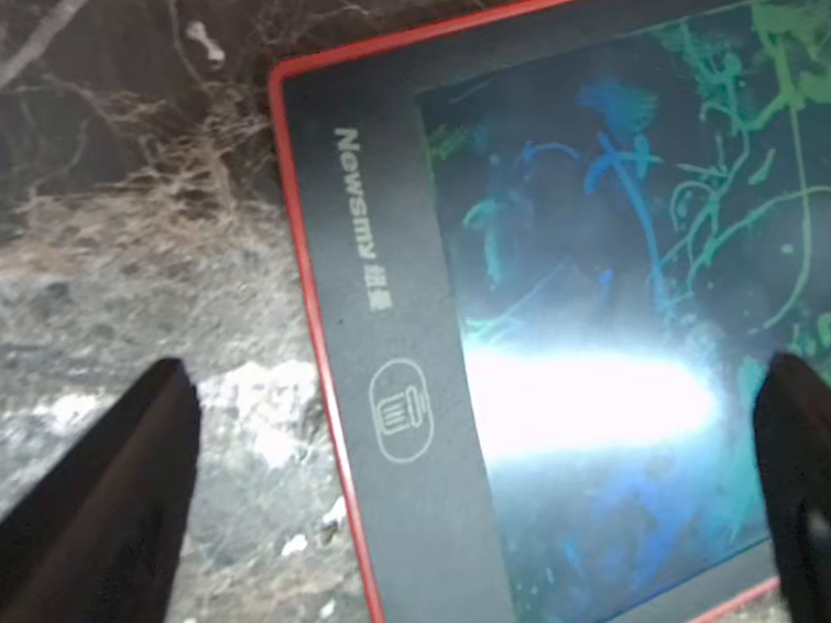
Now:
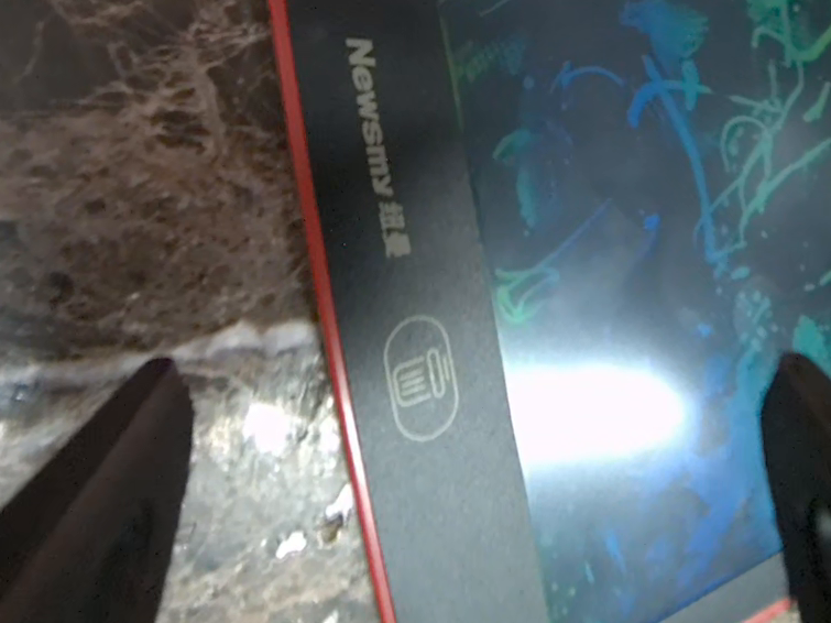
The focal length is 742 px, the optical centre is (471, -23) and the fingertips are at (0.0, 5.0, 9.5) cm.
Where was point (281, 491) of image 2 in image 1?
[285, 501]
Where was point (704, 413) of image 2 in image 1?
[655, 441]
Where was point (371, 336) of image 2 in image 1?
[358, 376]
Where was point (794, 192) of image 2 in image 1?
[739, 247]
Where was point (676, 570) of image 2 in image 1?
[628, 575]
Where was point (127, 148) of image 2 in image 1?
[155, 221]
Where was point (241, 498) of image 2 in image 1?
[253, 506]
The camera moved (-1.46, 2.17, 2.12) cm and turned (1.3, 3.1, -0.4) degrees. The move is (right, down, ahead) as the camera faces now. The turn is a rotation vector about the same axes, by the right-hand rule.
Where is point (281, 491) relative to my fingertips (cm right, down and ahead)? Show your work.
Match in image 1: (285, 501)
Lens distortion: small
With the camera's turn undone = (285, 501) rotated by (-1.3, -3.1, 0.4) degrees = (234, 534)
Disparity in x = 234 - 281 = -47 px
Pixels from centre = 234 - 471 = -237 px
Depth = (focal length × move right - pixels from centre × move ahead) / disparity = (742 × (-1.46) - (-237) × 2.12) / (-47) = (-1083.32 - (-502.44)) / (-47) = -580.88 / (-47) = 12.4 cm
Right of the camera ≈ -3.2 cm
Down from the camera ≈ 8.1 cm
Offset = (right, down, depth) - fingertips = (-3.2, 8.1, 12.4) - (0.0, 5.0, 9.5) = (-3.2, 3.1, 2.9) cm
Between the fingers? no
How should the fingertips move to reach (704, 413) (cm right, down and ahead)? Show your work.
Match in image 1: (655, 441)
Lens distortion: small
With the camera's turn undone = (655, 441) rotated by (-1.3, -3.1, 0.4) degrees = (612, 460)
Disparity in x = 612 - 704 = -92 px
Pixels from centre = 612 - 471 = 141 px
Depth = (focal length × move right - pixels from centre × move ahead) / disparity = (742 × (-1.46) - 141 × 2.12) / (-92) = (-1083.32 - 298.92) / (-92) = -1382.24 / (-92) = 15.0 cm
Right of the camera ≈ 4.7 cm
Down from the camera ≈ 8.3 cm
Offset = (right, down, depth) - fingertips = (4.7, 8.3, 15.0) - (0.0, 5.0, 9.5) = (4.7, 3.3, 5.5) cm
Between the fingers? no
